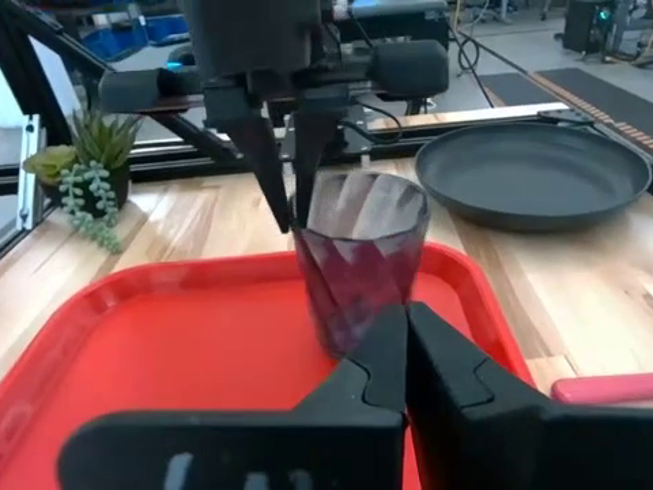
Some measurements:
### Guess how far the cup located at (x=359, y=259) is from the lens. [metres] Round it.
0.25

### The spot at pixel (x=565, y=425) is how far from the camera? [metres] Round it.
0.03

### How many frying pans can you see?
Just one

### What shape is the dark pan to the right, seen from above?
Round

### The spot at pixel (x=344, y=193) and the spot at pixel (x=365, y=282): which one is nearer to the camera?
spot at pixel (x=365, y=282)

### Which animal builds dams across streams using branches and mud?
The beaver

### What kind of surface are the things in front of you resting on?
They are on a light wooden tabletop.

